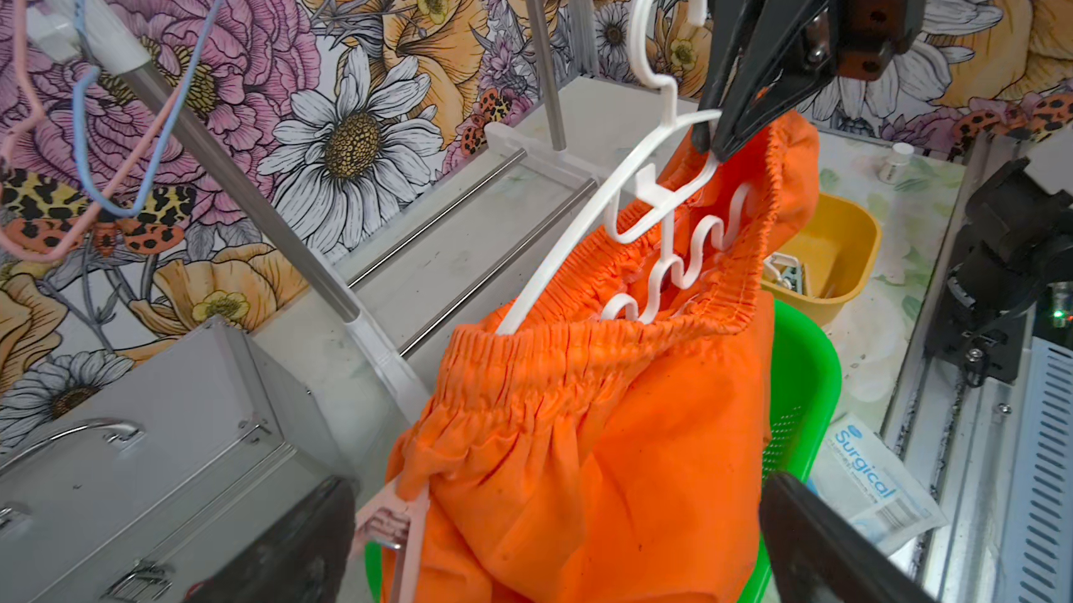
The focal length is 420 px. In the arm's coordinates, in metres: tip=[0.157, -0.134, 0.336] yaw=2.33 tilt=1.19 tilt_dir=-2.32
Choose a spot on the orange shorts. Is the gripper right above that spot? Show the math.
Orange shorts: pixel (586, 440)
Going straight down, the gripper lands at: (608, 588)
Offset right in the picture ≈ -0.003 m
Offset up in the picture ≈ 0.047 m
Picture right, in the arm's axes = (cos(yaw), sin(yaw)) = (cos(2.33), sin(2.33)) = (-0.688, 0.725)
Picture up, in the arm's axes = (-sin(yaw), cos(yaw)) = (-0.725, -0.688)
Move = offset right × picture right + offset up × picture up = -0.003 × (-0.688, 0.725) + 0.047 × (-0.725, -0.688) = (-0.032, -0.035) m
Target = tip + move = (0.157, -0.134) + (-0.032, -0.035) = (0.125, -0.169) m
Length of the move = √((-0.032)² + (-0.035)²) = 0.047 m
Lined up (within 0.02 m)? 0.047 ≥ 0.02, so no
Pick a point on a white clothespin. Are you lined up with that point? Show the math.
White clothespin: pixel (623, 303)
Going straight down, the gripper lands at: (608, 588)
Offset right in the picture ≈ 0.020 m
Offset up in the picture ≈ 0.101 m
Picture right, in the arm's axes = (cos(yaw), sin(yaw)) = (cos(2.33), sin(2.33)) = (-0.688, 0.725)
Picture up, in the arm's axes = (-sin(yaw), cos(yaw)) = (-0.725, -0.688)
Move = offset right × picture right + offset up × picture up = 0.020 × (-0.688, 0.725) + 0.101 × (-0.725, -0.688) = (-0.087, -0.055) m
Target = tip + move = (0.157, -0.134) + (-0.087, -0.055) = (0.070, -0.189) m
Length of the move = √((-0.087)² + (-0.055)²) = 0.103 m
Lined up (within 0.02 m)? 0.103 ≥ 0.02, so no
